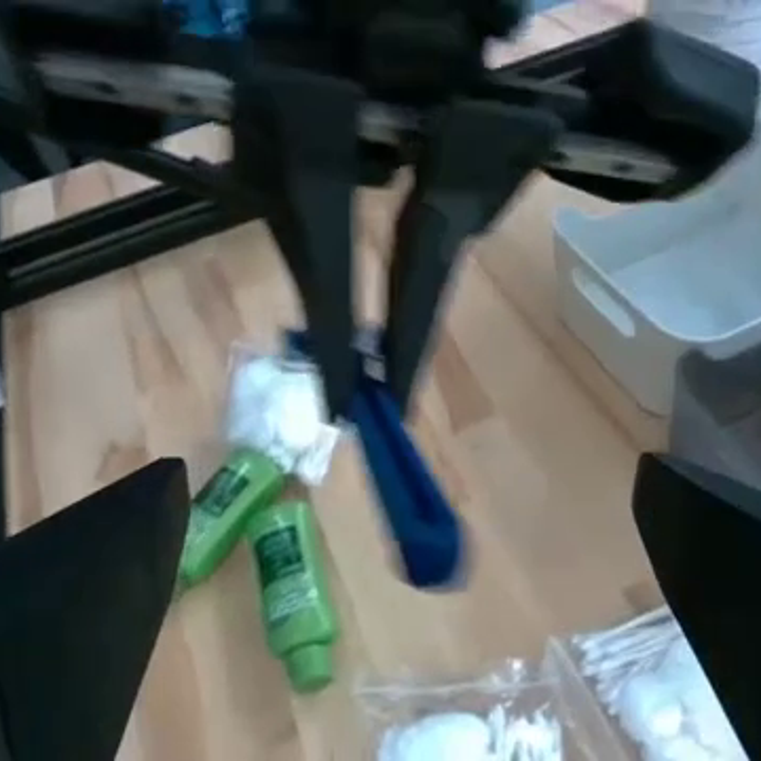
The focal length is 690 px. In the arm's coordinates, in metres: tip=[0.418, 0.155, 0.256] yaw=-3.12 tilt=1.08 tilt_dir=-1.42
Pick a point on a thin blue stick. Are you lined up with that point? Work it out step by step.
Thin blue stick: at (398, 487)
Where the gripper would land if it went straight down: (429, 494)
Offset right in the image ≈ -0.005 m
Offset up in the image ≈ 0.000 m
Image right, in the arm's axes = (cos(yaw), sin(yaw)) = (cos(-3.12), sin(-3.12)) = (-1.000, -0.022)
Image up, in the arm's axes = (-sin(yaw), cos(yaw)) = (0.022, -1.000)
Move = offset right × image right + offset up × image up = -0.005 × (-1.000, -0.022) + 0.000 × (0.022, -1.000) = (0.005, 0.000) m
Target = tip + move = (0.418, 0.155) + (0.005, 0.000) = (0.423, 0.155) m
Distance to move = √(0.005² + 0.000²) = 0.005 m
Lined up (within 0.02 m)? 0.005 < 0.02, so yes
